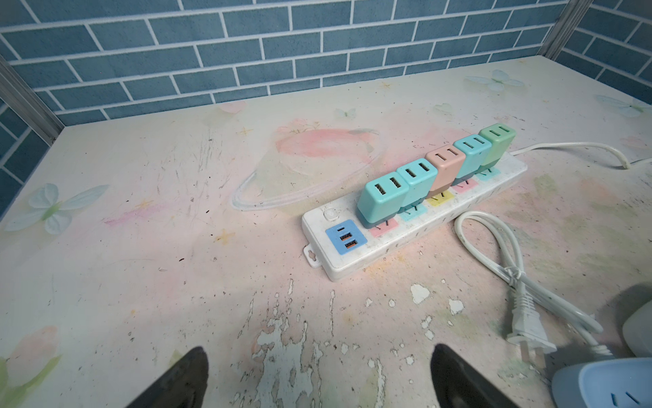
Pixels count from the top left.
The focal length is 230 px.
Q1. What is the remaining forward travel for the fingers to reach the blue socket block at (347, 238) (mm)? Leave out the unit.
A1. 151

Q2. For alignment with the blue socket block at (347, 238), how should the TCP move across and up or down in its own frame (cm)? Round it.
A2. 4 to the right / 4 down

